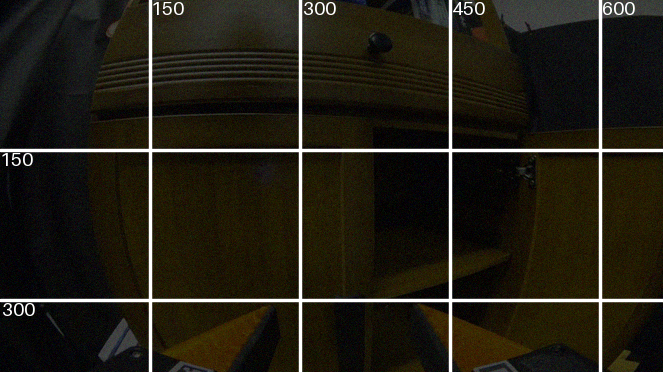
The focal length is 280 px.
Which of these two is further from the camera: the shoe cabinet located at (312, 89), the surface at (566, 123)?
the surface at (566, 123)
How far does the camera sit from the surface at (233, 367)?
0.079 m
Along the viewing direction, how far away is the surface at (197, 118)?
0.192 m
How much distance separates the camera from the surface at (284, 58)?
0.211 m
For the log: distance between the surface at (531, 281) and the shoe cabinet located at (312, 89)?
0.422 m
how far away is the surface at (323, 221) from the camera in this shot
0.240 m
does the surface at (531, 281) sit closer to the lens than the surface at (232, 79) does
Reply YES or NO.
NO
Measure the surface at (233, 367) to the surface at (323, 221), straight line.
0.171 m
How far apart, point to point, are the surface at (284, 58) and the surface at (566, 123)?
1.205 m
